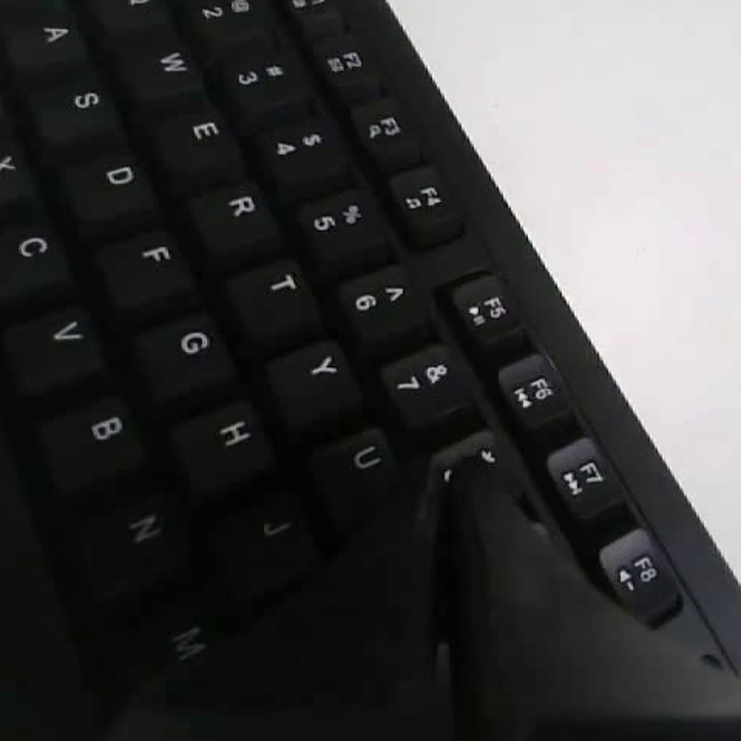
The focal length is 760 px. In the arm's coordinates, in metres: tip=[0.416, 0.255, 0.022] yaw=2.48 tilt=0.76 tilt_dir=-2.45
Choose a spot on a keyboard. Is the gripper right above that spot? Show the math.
Keyboard: at (249, 289)
Where the gripper would land: (427, 561)
Error right in the picture: about -0.035 m
Error up in the picture: about 0.049 m
Picture right, in the arm's axes = (cos(yaw), sin(yaw)) = (cos(2.48), sin(2.48)) = (-0.789, 0.614)
Picture up, in the arm's axes = (-sin(yaw), cos(yaw)) = (-0.614, -0.789)
Move = error right * picture right + error up * picture up = -0.035 * (-0.789, 0.614) + 0.049 * (-0.614, -0.789) = (-0.002, -0.060) m
Goal = tip + move = (0.416, 0.255) + (-0.002, -0.060) = (0.414, 0.195) m
Distance to move = sqrt((-0.002)^2 + (-0.060)^2) = 0.060 m
Lined up (within 0.02 m)? 0.060 >= 0.02, so no
